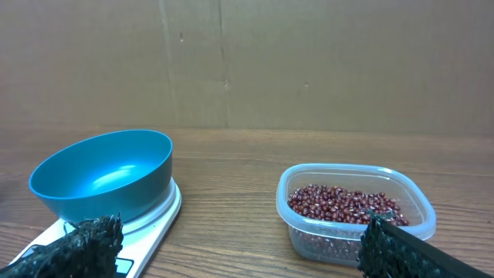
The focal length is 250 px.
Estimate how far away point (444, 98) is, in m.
0.535
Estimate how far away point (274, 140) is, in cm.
58.4
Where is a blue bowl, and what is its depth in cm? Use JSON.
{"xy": [103, 177], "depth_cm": 38.4}
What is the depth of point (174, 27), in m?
0.579
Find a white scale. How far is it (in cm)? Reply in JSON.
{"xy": [144, 230], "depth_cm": 31.4}
